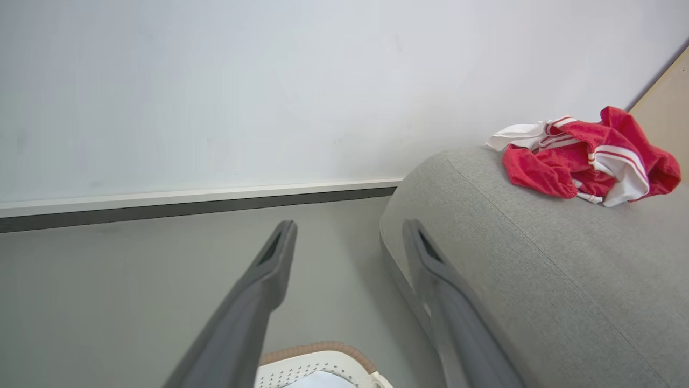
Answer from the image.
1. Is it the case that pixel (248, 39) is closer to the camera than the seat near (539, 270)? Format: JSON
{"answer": false}
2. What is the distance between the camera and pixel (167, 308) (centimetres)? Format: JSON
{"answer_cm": 46.4}
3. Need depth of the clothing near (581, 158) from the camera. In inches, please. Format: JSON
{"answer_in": 14.7}
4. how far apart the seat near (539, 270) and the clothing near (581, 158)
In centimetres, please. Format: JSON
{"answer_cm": 18.5}
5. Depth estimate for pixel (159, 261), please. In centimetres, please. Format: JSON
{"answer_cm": 52.0}
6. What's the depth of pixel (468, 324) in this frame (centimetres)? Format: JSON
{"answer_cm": 6.2}
